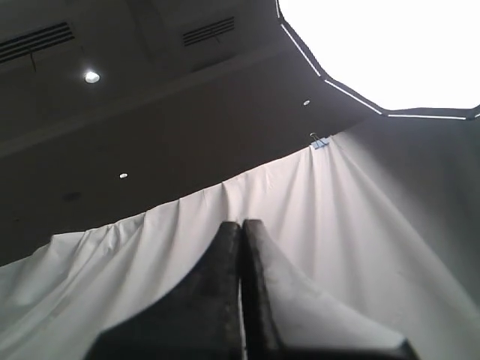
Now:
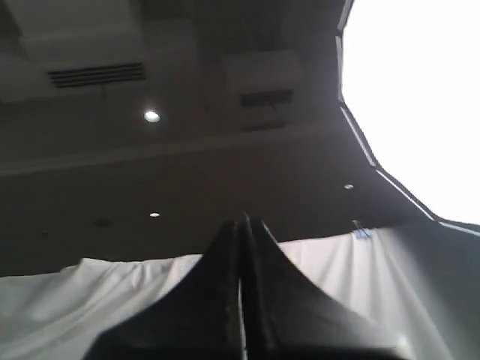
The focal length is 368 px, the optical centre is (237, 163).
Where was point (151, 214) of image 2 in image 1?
[119, 176]
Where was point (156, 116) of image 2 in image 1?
[95, 76]
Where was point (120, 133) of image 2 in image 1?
[63, 103]
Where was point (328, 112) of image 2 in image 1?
[271, 33]
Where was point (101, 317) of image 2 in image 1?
[87, 285]
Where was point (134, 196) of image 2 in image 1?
[99, 163]
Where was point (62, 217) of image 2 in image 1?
[32, 201]
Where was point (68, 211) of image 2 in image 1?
[36, 194]
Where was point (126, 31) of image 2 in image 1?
out of view
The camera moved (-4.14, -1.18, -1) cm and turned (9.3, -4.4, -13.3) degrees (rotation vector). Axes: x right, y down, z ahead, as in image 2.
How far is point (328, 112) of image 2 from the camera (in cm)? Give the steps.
Same point in image 1: (271, 33)
Lens distortion: small
Corrected for the turn = (271, 33) rotated by (-9.3, 4.4, 13.3) degrees = (319, 109)
Shift in x = 319 - 328 = -9 px, too small to triangulate
Estimated depth: about 170.4 cm
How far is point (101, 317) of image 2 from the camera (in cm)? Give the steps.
Same point in image 1: (87, 285)
Lens distortion: small
Corrected for the turn = (87, 285) rotated by (-9.3, 4.4, 13.3) degrees = (79, 313)
Shift in x = 79 - 101 = -22 px
Pixels from centre = 79 - 237 = -158 px
Depth = (focal length * move right - pixels from centre * move ahead) / shift = (368 * (-4.14) - (-158) * (-1)) / (-22) = (-1523.52 - 158) / (-22) = -1681.52 / (-22) = 76.4 cm
